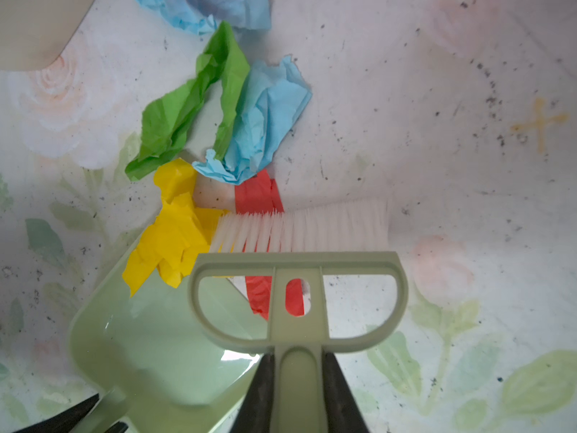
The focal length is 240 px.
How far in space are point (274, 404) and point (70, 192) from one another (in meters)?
0.231

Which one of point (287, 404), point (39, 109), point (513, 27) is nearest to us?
point (287, 404)

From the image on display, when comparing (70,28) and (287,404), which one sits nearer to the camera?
(287,404)

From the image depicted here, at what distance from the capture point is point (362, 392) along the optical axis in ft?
0.523

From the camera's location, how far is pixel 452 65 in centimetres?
13.6

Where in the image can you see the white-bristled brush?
(298, 258)

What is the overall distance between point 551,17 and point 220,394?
0.982 feet

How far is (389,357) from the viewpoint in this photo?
0.154m

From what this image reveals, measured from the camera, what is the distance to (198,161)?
162mm

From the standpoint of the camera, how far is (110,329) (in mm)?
198

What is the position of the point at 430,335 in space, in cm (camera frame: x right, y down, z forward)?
(9.0, 7.1, 14.7)

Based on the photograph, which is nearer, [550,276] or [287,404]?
[287,404]

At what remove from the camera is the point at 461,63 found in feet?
0.442

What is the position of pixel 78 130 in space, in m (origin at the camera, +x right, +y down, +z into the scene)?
(-0.162, -0.062, 0.198)

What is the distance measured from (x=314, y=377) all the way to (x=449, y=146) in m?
0.136

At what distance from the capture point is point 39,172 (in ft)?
0.688

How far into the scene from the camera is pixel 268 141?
0.157m

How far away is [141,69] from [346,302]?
8.23 inches
